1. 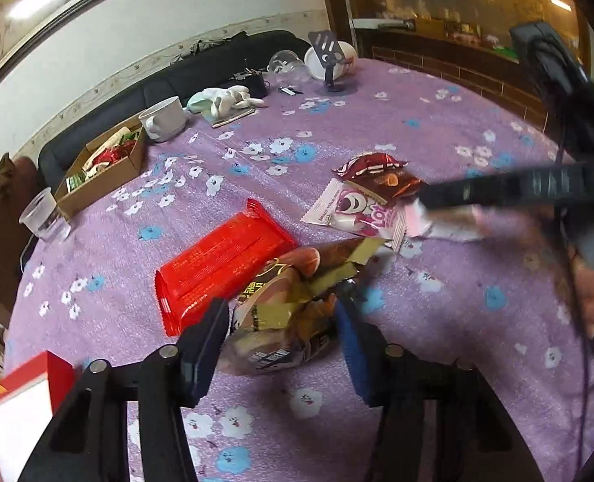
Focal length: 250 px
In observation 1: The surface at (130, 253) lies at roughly 20.6cm from the camera.
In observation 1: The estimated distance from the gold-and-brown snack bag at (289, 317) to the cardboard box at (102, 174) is 37.2cm.
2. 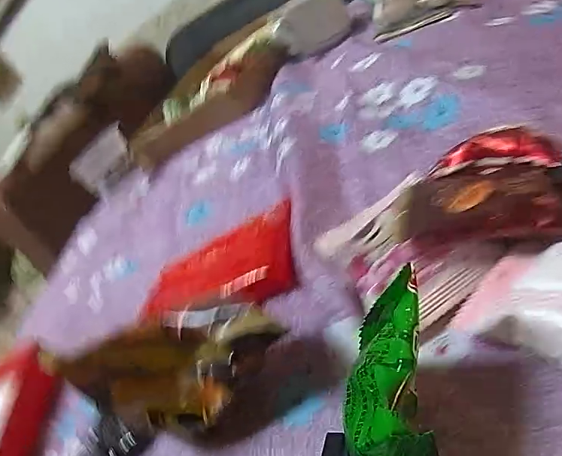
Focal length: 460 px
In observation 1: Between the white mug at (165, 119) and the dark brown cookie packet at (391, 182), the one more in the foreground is the dark brown cookie packet.
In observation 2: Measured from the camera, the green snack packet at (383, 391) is 9.5cm away.
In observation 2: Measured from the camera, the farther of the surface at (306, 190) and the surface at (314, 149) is the surface at (314, 149).
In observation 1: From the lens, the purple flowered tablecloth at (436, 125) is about 27.7cm away.
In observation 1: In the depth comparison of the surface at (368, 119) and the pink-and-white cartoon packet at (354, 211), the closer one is the pink-and-white cartoon packet at (354, 211).
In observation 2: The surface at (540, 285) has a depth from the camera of 11.6cm.
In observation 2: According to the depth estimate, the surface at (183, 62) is 165.8cm from the camera.
